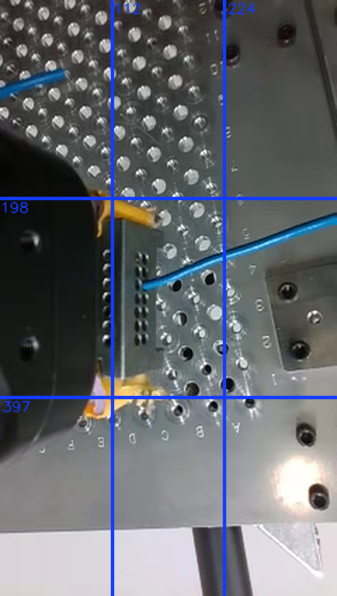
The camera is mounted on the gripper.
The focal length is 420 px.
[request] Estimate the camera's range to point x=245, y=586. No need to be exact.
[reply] 251 mm
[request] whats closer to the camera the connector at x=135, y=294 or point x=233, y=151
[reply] the connector at x=135, y=294
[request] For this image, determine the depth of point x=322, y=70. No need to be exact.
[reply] 229 mm
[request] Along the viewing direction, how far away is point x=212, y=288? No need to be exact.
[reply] 237 mm
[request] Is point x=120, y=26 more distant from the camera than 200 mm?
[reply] yes
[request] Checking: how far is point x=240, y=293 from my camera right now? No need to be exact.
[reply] 232 mm
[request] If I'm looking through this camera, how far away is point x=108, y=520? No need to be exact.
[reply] 243 mm
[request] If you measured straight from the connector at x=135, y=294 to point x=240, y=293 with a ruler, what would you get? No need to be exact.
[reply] 125 mm
